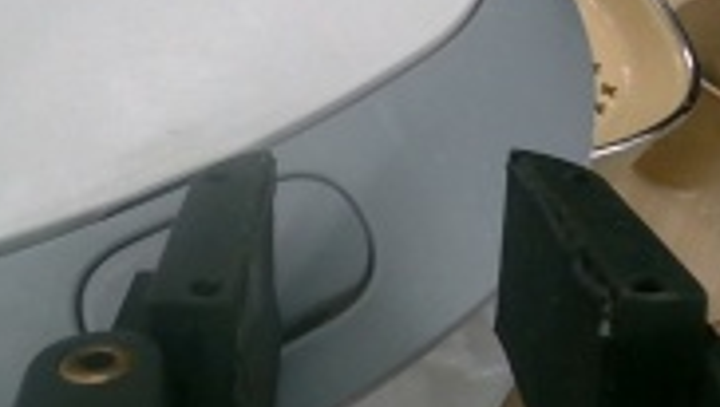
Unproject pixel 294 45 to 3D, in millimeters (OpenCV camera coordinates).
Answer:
(-11, -26, 139)

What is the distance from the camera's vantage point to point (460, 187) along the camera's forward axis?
0.439 feet

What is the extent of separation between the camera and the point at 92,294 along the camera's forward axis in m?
0.112

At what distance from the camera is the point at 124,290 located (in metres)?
0.114

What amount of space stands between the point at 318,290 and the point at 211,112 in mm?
32

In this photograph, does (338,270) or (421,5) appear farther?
(421,5)

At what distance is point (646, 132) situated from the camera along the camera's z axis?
303 mm

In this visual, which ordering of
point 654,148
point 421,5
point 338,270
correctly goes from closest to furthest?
point 338,270
point 421,5
point 654,148

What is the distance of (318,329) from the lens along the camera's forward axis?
0.120m

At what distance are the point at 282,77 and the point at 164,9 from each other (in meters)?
0.023

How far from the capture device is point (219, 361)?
7.2 centimetres

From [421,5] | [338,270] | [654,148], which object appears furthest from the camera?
[654,148]

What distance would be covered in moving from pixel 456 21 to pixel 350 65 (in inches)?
0.90

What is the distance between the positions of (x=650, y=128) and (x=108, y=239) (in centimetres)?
23.6

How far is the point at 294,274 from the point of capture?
121 millimetres

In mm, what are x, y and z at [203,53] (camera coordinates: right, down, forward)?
(-25, -24, 135)

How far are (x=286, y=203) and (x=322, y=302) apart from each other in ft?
0.050

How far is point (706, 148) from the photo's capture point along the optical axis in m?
0.419

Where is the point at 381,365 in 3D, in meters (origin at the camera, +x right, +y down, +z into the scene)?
(0.003, 0.022, 0.120)

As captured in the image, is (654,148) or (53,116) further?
(654,148)

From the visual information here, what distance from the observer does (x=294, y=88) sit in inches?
5.29

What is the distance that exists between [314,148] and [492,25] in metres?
0.043
